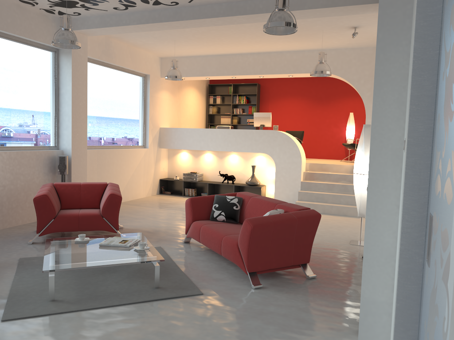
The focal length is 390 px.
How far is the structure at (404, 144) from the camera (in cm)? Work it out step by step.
Edges: (404, 139), (404, 150)
Actual span: about 6.1 cm
Span in the image = 150 - 139 = 11 px
Distance from the camera = focal length * actual span / span in the image = 390 * 6.1 / 11 = 216.3 cm
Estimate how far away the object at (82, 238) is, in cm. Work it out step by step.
Edges: (74, 239), (90, 239)
Actual span: about 17.1 cm
Span in the image = 90 - 74 = 16 px
Distance from the camera = focal length * actual span / span in the image = 390 * 17.1 / 16 = 416.8 cm
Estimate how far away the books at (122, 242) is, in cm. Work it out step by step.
Edges: (99, 245), (140, 239)
Actual span: about 46.1 cm
Span in the image = sqrt((140 - 99)^2 + (245 - 239)^2) = 41 px
Distance from the camera = focal length * actual span / span in the image = 390 * 46.1 / 41 = 438.5 cm
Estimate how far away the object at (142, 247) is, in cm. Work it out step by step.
Edges: (133, 248), (148, 245)
Actual span: about 15.9 cm
Span in the image = sqrt((148 - 133)^2 + (248 - 245)^2) = 15 px
Distance from the camera = focal length * actual span / span in the image = 390 * 15.9 / 15 = 413.4 cm
